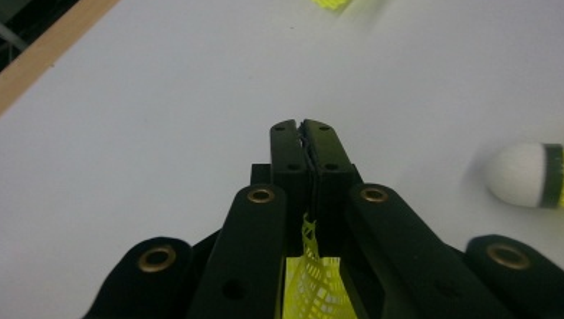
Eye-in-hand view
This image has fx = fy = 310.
Depth comparison between the point at (x=474, y=226) and the point at (x=89, y=150): which is farther? Tell me briefly.
Answer:
The point at (x=89, y=150) is further away.
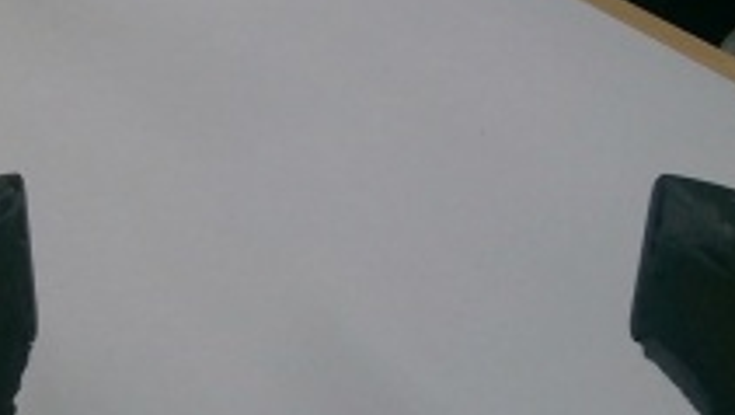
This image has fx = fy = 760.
Depth comparison between the point at (x=12, y=284) and the point at (x=506, y=322): which is farther? Tell me briefly.
Answer:
The point at (x=506, y=322) is further away.
